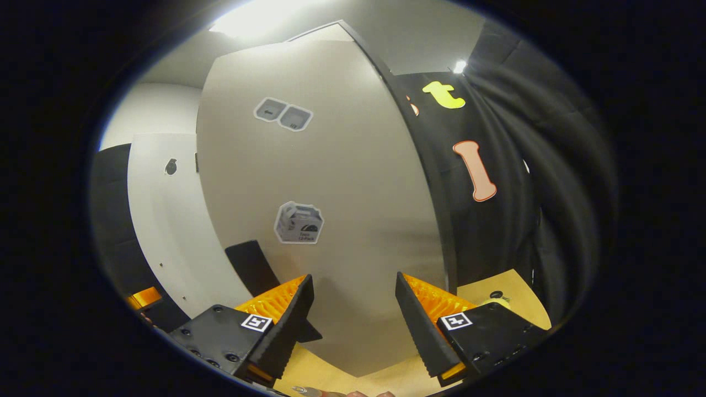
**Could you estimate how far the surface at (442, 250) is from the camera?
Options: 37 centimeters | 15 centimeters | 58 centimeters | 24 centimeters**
24 centimeters

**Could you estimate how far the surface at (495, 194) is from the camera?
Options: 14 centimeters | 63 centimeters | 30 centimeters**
63 centimeters

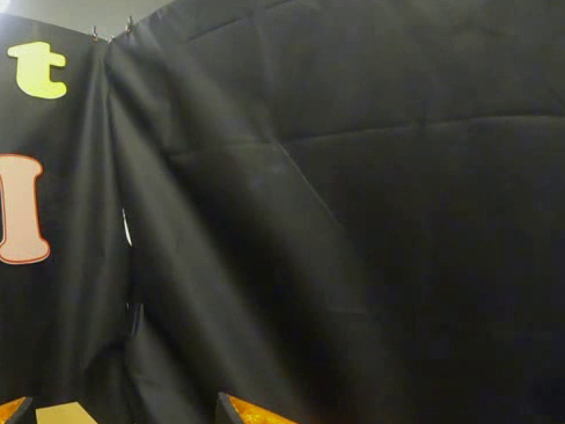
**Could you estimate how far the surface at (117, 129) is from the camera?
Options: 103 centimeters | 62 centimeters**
103 centimeters

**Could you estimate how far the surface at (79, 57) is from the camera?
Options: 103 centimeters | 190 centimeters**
103 centimeters

